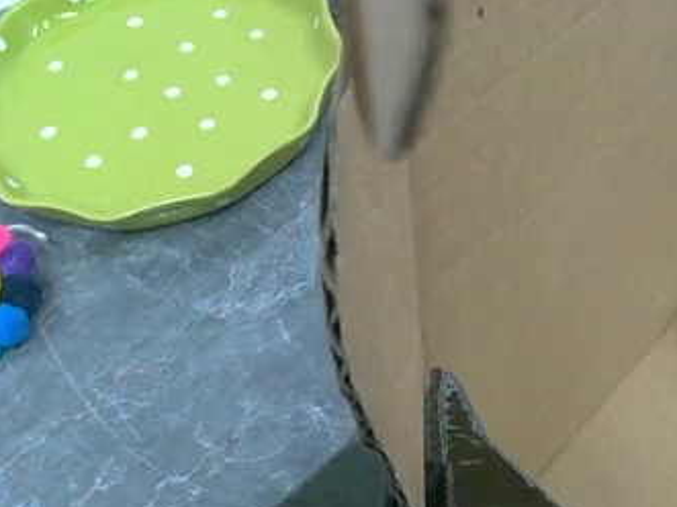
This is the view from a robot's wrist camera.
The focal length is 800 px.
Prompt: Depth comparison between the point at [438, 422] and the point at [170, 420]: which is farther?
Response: point at [170, 420]

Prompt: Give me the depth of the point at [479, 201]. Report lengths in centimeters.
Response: 15.0

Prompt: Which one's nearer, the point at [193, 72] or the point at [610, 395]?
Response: point at [610, 395]

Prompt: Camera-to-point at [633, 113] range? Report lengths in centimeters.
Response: 18.1

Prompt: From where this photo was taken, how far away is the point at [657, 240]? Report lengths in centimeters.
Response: 24.1

